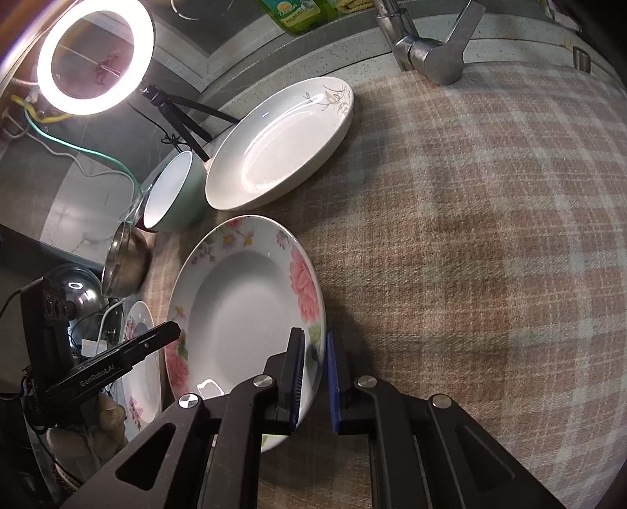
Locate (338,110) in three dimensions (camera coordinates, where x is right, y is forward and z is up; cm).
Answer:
(2.3, 19.5, 15.6)

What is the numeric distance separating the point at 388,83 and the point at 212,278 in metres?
0.257

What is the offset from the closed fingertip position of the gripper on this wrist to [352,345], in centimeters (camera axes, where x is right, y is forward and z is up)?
(2.1, 1.0, -0.7)

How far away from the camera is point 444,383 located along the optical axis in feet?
0.345

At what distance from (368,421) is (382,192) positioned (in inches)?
5.45

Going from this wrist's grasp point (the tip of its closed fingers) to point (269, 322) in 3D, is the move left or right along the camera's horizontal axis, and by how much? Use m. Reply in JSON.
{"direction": "left", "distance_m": 0.033}

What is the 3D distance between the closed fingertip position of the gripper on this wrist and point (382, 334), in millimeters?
37

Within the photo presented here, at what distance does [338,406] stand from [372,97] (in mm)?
248

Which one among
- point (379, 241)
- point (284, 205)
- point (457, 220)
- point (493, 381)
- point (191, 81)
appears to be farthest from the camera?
point (191, 81)

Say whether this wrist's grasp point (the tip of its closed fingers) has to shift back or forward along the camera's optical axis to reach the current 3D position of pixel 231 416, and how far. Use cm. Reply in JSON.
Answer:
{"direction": "back", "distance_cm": 7.1}

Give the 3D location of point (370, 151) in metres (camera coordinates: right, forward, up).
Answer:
(0.044, 0.168, 0.094)

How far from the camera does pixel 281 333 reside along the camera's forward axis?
159 millimetres

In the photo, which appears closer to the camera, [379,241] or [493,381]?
[493,381]

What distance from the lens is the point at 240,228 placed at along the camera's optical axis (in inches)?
7.19

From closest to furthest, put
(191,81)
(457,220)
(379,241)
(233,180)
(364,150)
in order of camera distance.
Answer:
(457,220)
(379,241)
(364,150)
(233,180)
(191,81)

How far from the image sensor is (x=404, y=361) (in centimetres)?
12.1

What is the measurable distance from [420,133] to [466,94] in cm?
6.8

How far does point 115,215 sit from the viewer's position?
21.14 inches

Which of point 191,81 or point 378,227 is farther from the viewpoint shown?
point 191,81

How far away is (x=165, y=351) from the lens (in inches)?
7.69

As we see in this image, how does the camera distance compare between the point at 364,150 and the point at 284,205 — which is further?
the point at 284,205

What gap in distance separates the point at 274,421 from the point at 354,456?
0.301 feet

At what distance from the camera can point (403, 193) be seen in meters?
0.146

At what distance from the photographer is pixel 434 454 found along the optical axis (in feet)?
0.158

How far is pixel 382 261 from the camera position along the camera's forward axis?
143 mm

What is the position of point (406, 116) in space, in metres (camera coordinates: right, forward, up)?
(0.076, 0.159, 0.128)

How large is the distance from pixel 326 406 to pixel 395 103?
24.5 centimetres
